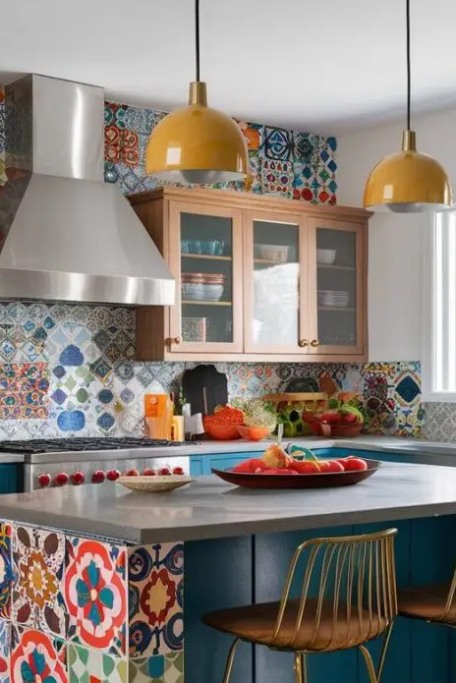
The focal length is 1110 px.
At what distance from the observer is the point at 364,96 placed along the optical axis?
5964 mm

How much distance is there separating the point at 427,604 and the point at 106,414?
120 inches

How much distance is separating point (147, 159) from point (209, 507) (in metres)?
1.02

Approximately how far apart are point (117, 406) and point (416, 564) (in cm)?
267

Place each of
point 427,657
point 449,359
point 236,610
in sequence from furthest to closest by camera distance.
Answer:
point 449,359 > point 427,657 > point 236,610

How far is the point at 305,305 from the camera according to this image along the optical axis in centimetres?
641

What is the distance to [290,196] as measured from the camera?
6760 mm

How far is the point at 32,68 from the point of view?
5.34m

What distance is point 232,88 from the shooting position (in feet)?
18.9

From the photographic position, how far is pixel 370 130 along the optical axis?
6734 mm

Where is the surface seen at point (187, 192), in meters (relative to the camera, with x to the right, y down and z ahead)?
(-0.22, -0.79, 5.95)

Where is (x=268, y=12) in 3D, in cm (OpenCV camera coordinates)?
(16, -133, 460)

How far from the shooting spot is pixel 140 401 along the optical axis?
6106 mm

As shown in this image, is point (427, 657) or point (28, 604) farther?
point (427, 657)

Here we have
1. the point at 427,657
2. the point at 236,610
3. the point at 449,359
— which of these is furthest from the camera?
the point at 449,359

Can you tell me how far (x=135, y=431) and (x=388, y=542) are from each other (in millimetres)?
3225

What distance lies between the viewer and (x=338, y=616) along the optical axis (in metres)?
2.90

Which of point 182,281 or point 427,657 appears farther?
point 182,281

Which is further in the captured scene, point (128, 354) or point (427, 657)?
point (128, 354)

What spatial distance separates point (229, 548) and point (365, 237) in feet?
12.8

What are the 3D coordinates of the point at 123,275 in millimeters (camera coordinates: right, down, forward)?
(-513, -322, 5468)

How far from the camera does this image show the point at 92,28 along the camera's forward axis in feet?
15.6

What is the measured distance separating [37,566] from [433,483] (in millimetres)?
1388
